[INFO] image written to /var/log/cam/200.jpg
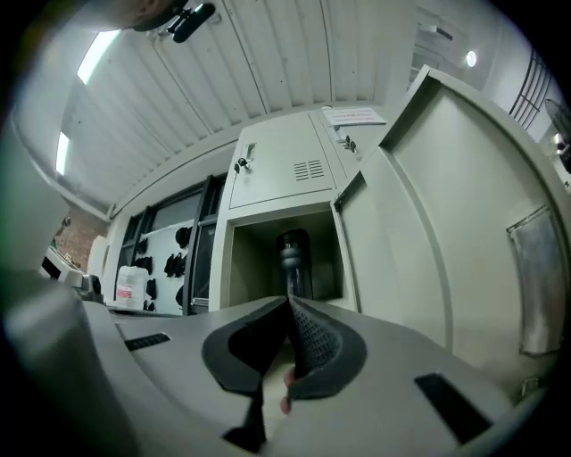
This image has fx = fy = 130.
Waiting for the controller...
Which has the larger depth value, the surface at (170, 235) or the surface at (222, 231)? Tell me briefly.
The surface at (170, 235) is farther.

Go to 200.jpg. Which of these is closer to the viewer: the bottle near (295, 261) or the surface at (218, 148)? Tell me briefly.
The bottle near (295, 261) is in front.

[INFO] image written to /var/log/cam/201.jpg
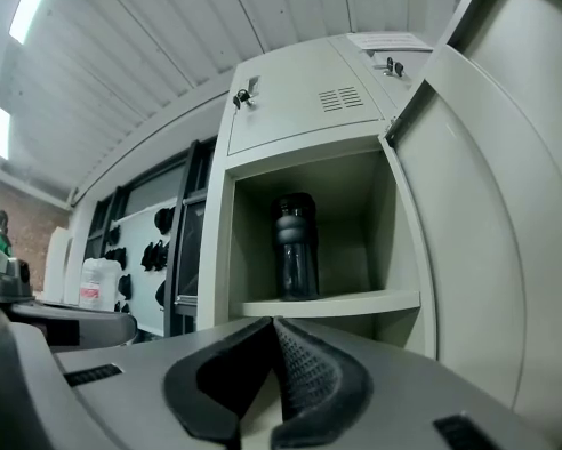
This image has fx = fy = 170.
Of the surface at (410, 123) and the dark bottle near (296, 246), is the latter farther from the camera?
Yes

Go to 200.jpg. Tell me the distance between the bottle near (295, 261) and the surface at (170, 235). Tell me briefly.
My estimate is 2.075 m.

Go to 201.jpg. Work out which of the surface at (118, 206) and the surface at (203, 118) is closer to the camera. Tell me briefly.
The surface at (203, 118) is nearer.

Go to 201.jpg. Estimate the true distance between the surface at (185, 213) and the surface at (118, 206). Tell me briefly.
About 1.925 m, straight-line.

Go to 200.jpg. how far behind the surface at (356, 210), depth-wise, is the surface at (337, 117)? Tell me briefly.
Close to 0.197 m.

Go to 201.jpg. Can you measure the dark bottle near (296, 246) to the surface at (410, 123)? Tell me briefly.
Somewhere around 0.240 m.

